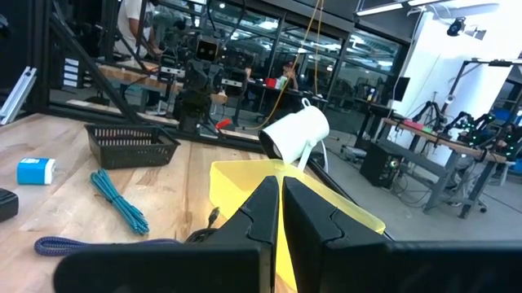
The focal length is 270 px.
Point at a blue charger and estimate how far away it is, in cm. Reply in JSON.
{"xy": [35, 169], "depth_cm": 37.9}
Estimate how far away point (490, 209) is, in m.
3.51
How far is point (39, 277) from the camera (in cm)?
25.7
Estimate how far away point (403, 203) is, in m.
2.98
